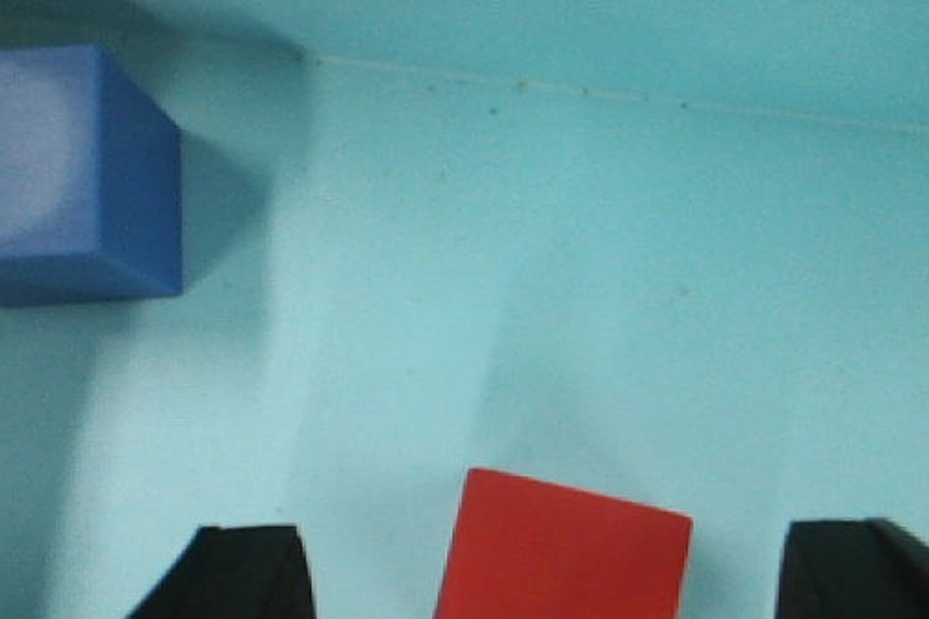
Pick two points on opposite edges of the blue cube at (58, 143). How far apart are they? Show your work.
True size ≈ 4.9 cm
Endpoints: (58, 47), (58, 303)
Size in pixels = 303 - 47 = 256 px
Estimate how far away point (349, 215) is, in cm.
18.9
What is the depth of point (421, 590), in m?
0.177
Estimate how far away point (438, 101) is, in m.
0.193
